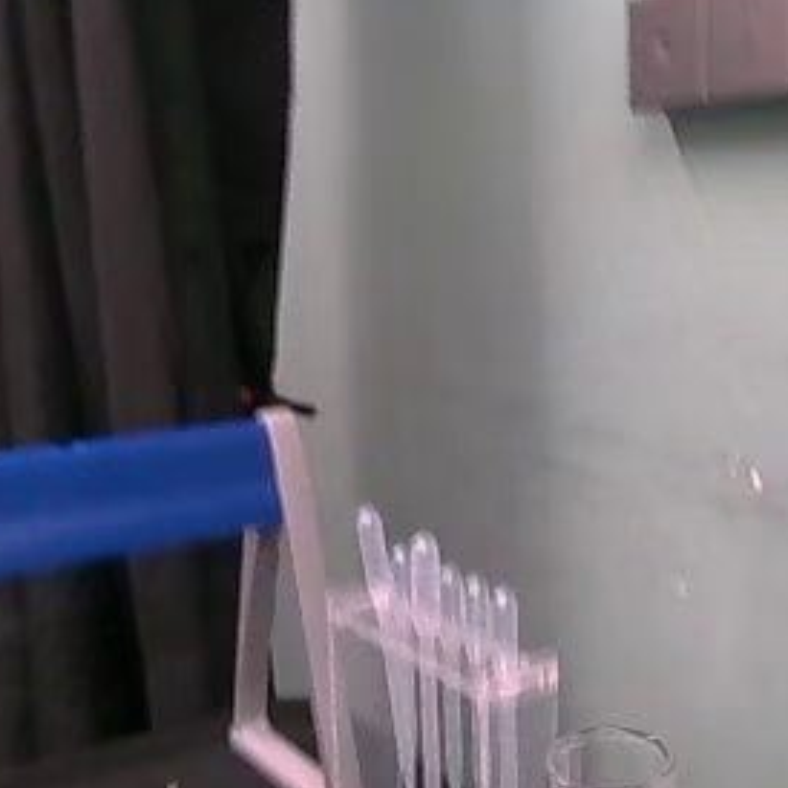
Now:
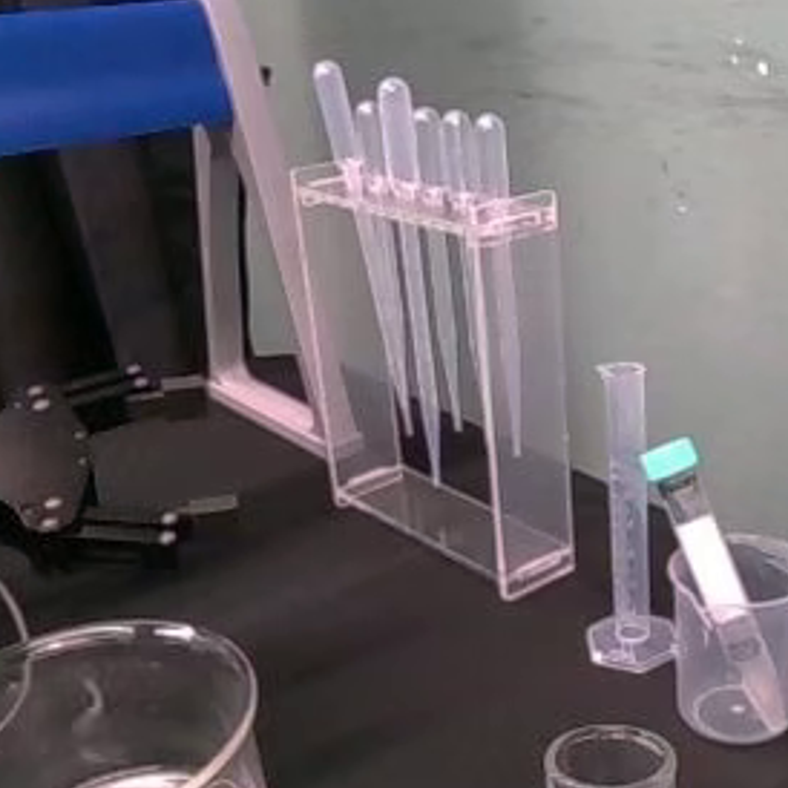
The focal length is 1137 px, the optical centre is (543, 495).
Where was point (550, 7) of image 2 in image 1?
[572, 394]
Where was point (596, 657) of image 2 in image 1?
out of view
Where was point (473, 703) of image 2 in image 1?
out of view
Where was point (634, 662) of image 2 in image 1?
out of view
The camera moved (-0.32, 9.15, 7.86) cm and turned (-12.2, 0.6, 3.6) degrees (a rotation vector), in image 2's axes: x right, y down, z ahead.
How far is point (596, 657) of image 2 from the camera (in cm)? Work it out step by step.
Match in image 1: out of view, so can't triangulate
Depth ≈ 50.6 cm
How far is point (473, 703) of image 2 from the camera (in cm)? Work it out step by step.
Match in image 1: out of view, so can't triangulate
Depth ≈ 48.5 cm
